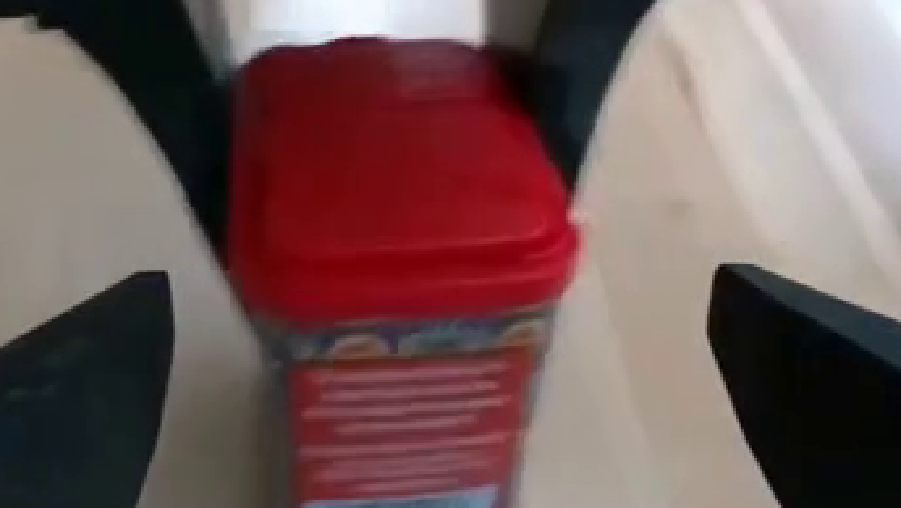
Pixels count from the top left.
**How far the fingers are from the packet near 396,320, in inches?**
The packet near 396,320 lies roughly 0.3 inches from the fingertips.

